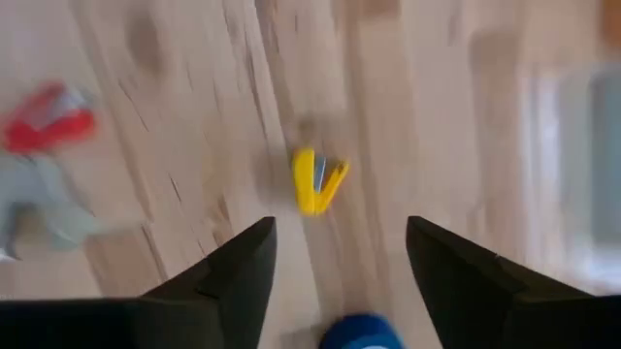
The additional distance from the camera to the spot at (481, 210), beyond the spot at (171, 109), is 2in.
Measured from the camera, the spot at (556, 300) is 2in away.
Along the depth axis, the yellow staple remover @ (318, 179) lies beyond the spot at (558, 308) by 6in.
The camera sees the spot at (431, 66) at a depth of 8in.
The depth of the spot at (236, 111) is 7in.
As far as I can tell, the spot at (244, 106) is 7in from the camera.
